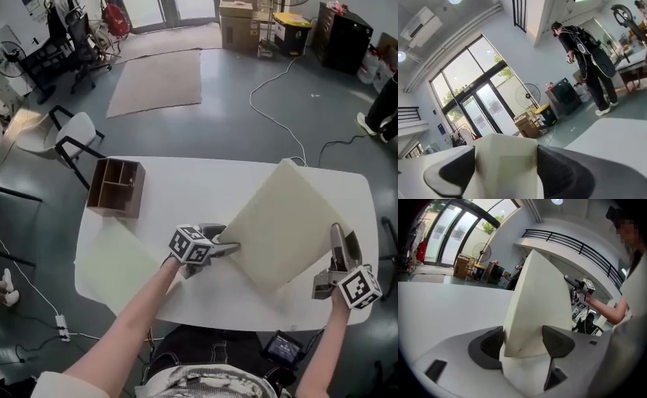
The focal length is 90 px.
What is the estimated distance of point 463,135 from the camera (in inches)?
103.10

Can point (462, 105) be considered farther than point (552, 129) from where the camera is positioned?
Yes

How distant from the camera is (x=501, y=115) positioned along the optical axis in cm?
332.9

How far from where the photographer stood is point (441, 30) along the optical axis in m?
2.577

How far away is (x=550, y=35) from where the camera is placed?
325.5cm

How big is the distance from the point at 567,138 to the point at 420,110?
566.3 cm

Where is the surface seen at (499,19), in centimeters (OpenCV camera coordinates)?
(-84.6, -352.9, 324.2)

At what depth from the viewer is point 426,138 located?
8.836 ft

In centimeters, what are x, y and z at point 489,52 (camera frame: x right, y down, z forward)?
(-132.2, -195.2, 342.9)

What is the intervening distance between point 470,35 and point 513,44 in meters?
1.998

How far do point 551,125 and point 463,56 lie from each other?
4.349m

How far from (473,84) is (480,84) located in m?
0.292

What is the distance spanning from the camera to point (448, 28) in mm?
2789

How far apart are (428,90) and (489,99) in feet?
9.782

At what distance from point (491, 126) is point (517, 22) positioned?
4.145 meters

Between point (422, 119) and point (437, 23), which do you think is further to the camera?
point (422, 119)

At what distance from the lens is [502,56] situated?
3.167 m

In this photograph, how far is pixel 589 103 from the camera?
215.9 centimetres

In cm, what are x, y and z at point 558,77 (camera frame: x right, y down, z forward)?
(128.1, -77.4, 318.4)

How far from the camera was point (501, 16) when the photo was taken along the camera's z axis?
10.645 feet
